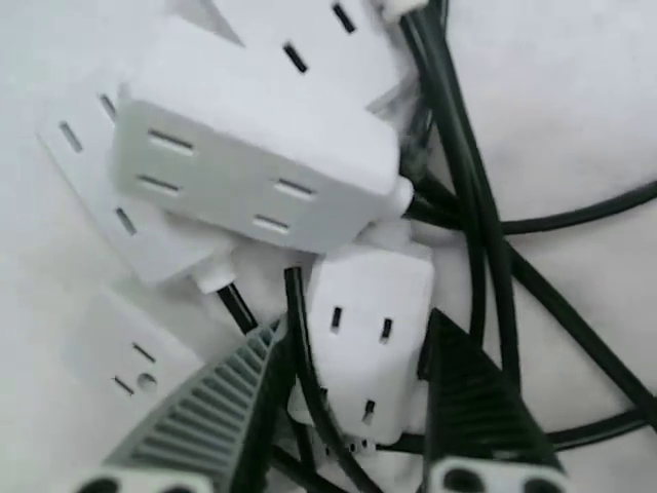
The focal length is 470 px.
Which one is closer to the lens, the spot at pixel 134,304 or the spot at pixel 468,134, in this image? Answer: the spot at pixel 468,134
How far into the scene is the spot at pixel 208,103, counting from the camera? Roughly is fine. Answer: about 8 centimetres
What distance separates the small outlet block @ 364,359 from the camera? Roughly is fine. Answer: about 11 centimetres
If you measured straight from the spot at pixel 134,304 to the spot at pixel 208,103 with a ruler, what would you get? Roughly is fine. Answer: about 6 centimetres
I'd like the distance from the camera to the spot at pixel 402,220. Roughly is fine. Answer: about 10 centimetres
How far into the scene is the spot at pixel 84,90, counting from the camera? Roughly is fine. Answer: about 10 centimetres
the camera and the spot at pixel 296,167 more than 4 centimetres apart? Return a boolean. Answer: true
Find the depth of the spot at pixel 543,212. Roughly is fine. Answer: about 10 centimetres
